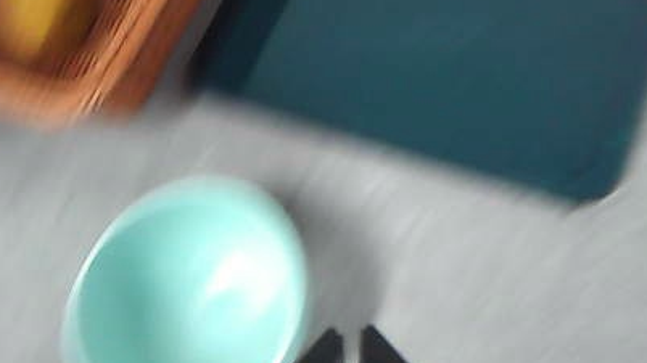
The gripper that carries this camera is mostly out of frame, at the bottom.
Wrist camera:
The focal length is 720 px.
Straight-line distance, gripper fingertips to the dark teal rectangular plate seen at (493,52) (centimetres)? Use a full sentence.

The gap between the jaw tips and the dark teal rectangular plate seen at (493,52) is about 31.2 cm.

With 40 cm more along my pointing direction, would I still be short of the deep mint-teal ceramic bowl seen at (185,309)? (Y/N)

N

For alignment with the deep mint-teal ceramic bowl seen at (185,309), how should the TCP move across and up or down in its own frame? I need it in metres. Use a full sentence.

In the gripper frame, pointing the fingers straight at the deep mint-teal ceramic bowl seen at (185,309) calls for a shift of 0.090 m to the left and 0.140 m down.

